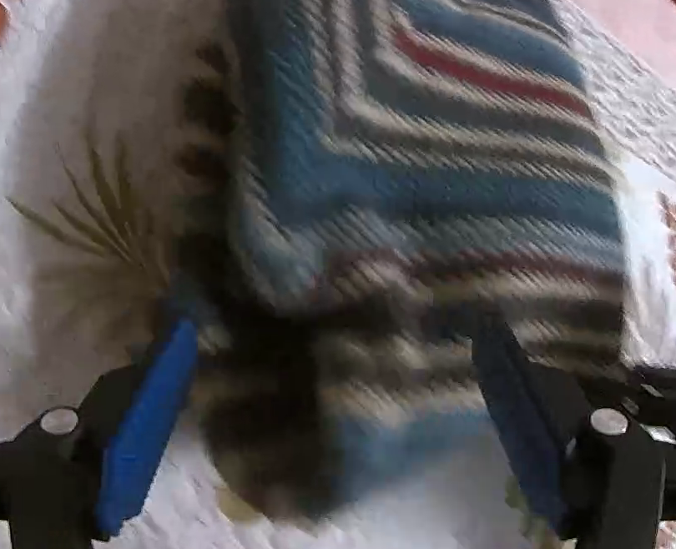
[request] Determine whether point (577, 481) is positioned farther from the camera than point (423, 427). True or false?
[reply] false
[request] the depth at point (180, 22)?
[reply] It's 0.239 m away.
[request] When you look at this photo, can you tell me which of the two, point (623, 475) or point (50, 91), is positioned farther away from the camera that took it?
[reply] Point (50, 91), it's more distant.
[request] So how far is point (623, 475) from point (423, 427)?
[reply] It comes to 0.133 m.
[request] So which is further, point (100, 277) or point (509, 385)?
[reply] Point (100, 277) is further away.
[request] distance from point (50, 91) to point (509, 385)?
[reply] I'd say 0.223 m.
